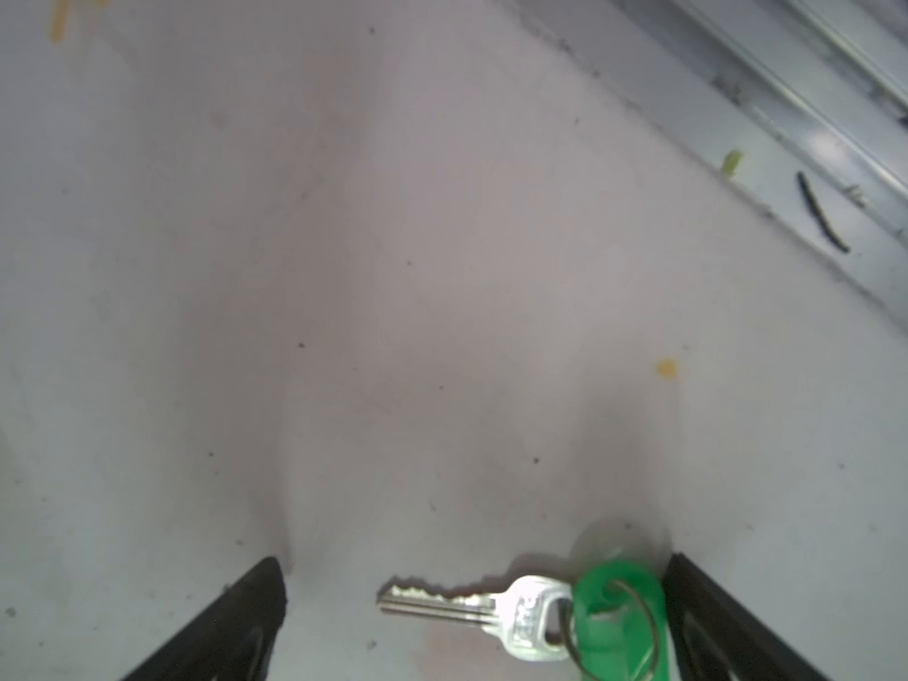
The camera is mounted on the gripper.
Prompt: In a right-to-left scan of the image, is the green-tagged key at (620, 620) met before or after the midpoint?
Response: before

Prompt: Tapping the green-tagged key at (620, 620) on its right edge sends it which way, toward the centre or away from the centre of the image?
Response: toward the centre

